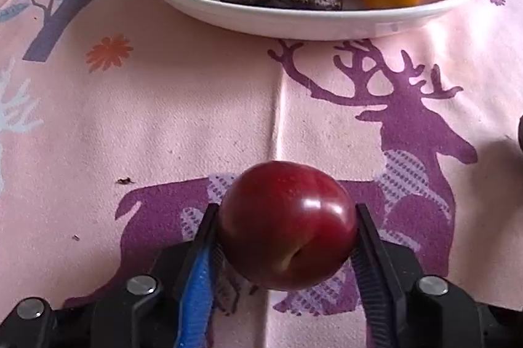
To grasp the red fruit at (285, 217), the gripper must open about 3.8 centimetres.
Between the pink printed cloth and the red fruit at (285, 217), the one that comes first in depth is the red fruit.
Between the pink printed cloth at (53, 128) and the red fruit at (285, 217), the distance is 14.7 centimetres.
